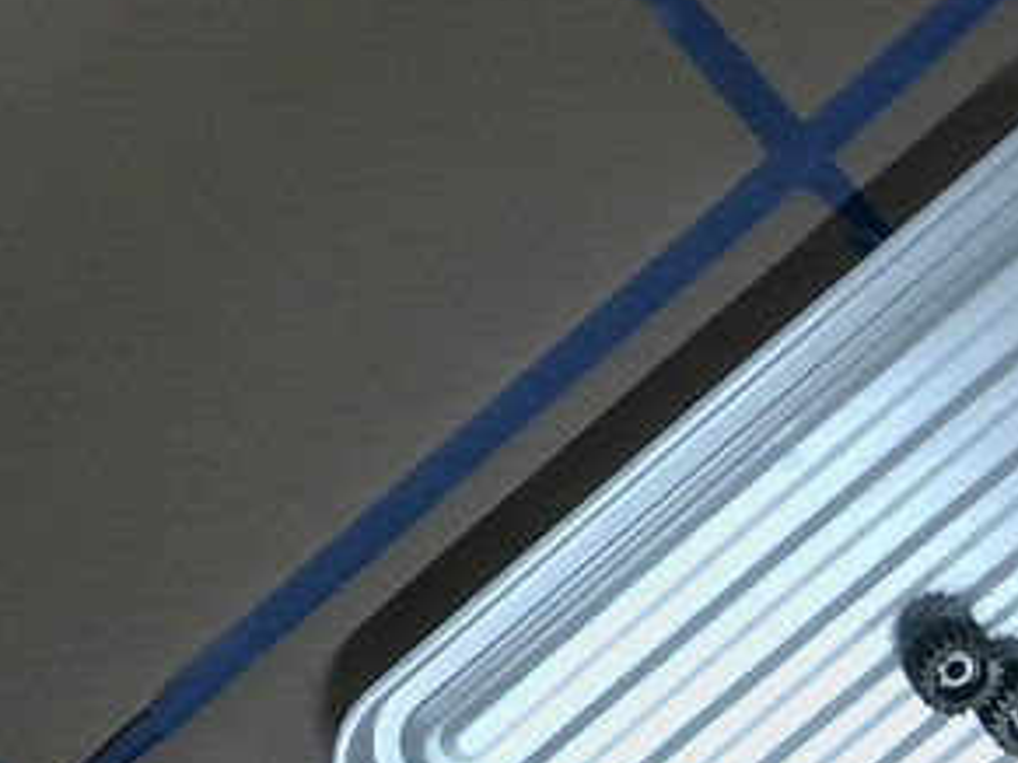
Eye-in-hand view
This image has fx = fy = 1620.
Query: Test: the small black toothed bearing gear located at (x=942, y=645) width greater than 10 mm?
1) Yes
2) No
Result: 1
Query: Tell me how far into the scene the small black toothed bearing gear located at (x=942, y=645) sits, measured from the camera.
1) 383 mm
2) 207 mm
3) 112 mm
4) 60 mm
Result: 1
